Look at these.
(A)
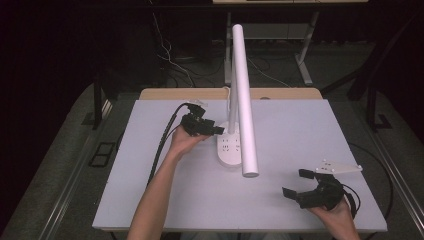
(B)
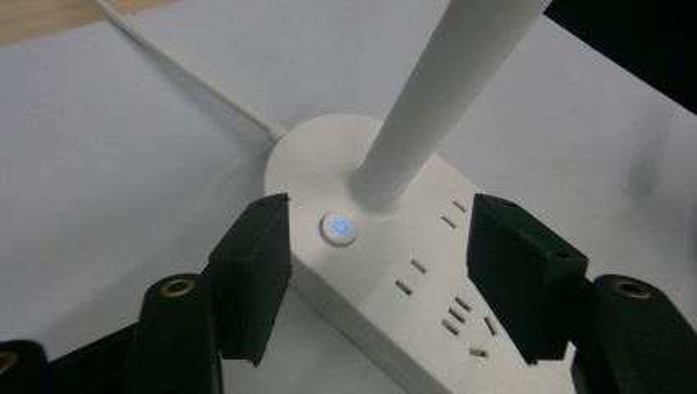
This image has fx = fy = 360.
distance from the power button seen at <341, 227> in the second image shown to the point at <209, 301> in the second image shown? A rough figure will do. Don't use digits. nine centimetres
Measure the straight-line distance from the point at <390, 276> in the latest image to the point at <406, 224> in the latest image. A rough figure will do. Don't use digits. three centimetres
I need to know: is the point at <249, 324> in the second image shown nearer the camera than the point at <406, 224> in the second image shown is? yes
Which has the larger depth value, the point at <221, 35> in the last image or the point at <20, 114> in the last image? the point at <221, 35> in the last image
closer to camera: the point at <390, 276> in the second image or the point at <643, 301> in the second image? the point at <643, 301> in the second image
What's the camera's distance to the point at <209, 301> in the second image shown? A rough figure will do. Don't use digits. six centimetres
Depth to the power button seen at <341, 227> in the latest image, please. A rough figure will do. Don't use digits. fifteen centimetres
